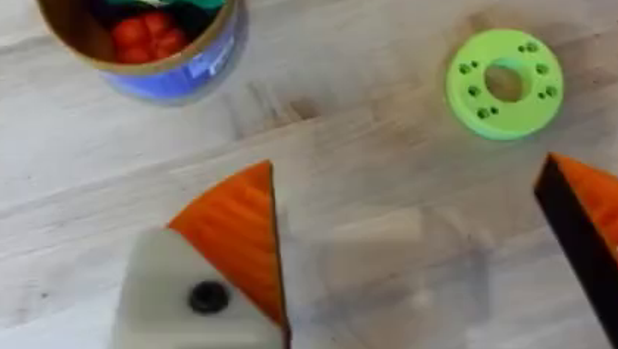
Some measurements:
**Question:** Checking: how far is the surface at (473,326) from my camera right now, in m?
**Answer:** Estimated at 0.415 metres.

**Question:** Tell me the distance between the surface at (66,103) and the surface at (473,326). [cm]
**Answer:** approx 38.1 centimetres

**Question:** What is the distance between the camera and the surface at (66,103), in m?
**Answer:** Roughly 0.456 metres from the viewpoint.

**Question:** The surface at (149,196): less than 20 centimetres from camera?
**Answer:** no

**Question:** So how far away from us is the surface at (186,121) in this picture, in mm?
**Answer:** About 453 millimetres.

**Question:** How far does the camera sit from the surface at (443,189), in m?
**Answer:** Its depth is about 0.444 metres.

